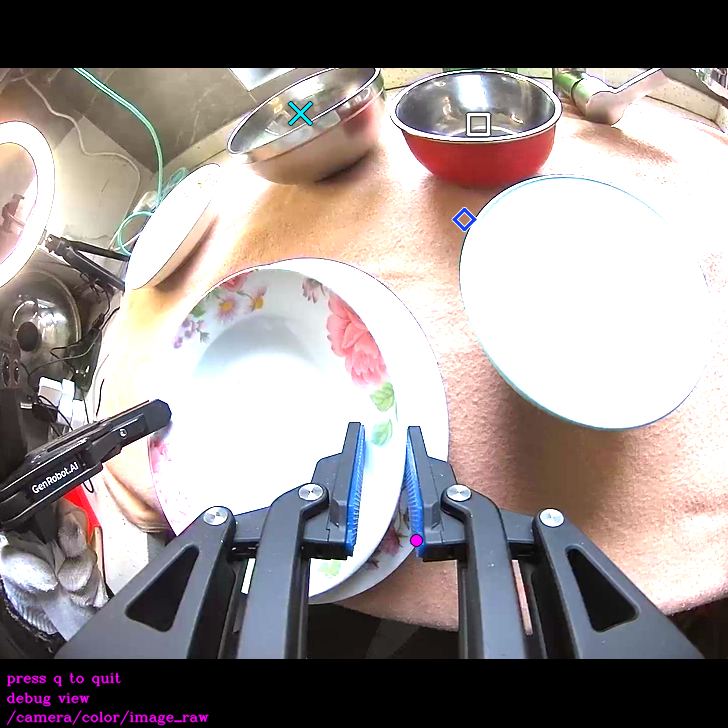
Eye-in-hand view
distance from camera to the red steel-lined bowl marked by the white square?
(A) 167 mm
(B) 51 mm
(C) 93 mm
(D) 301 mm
A
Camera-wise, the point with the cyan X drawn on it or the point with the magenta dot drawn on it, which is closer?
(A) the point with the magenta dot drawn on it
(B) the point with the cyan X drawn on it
A
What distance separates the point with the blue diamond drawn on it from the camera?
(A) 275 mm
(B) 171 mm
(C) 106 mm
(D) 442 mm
B
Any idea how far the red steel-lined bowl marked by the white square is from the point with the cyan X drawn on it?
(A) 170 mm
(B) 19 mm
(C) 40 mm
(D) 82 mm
A
